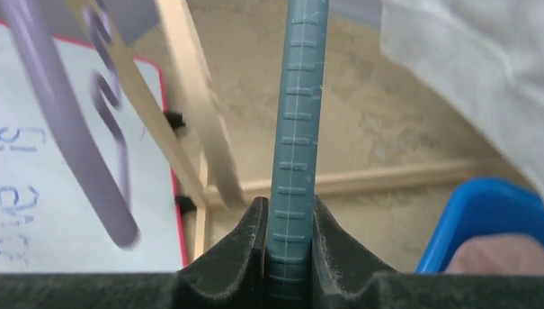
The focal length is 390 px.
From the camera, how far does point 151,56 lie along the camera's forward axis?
2.493ft

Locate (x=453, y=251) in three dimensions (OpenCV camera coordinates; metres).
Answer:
(0.181, 0.097, 0.376)

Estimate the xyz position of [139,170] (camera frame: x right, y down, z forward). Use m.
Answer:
(-0.176, 0.022, 0.530)

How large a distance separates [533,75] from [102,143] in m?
0.485

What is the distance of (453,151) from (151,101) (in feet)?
1.380

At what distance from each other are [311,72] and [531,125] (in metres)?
0.264

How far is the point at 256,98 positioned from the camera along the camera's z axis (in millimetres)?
662

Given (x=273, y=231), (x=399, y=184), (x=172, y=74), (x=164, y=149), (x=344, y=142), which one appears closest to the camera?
(x=273, y=231)

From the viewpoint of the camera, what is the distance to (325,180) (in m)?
0.524

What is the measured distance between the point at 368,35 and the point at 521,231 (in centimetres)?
45.4

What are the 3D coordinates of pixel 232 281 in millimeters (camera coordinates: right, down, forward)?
(-7, 23, 71)

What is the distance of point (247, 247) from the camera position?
3.66 inches

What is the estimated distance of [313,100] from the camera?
10.5 cm

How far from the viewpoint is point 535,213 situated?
1.201 feet

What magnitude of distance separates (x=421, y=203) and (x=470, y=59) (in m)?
0.231

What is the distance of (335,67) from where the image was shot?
0.679m

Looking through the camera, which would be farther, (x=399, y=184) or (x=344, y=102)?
(x=344, y=102)

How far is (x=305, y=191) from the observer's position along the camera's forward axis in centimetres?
10.3

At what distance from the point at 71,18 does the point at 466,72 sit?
2.222ft

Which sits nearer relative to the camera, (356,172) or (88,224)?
(88,224)

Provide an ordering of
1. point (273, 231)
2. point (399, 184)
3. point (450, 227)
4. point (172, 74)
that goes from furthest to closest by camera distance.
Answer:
point (172, 74)
point (399, 184)
point (450, 227)
point (273, 231)

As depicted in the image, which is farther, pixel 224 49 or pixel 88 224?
pixel 224 49

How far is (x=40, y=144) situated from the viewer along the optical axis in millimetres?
477
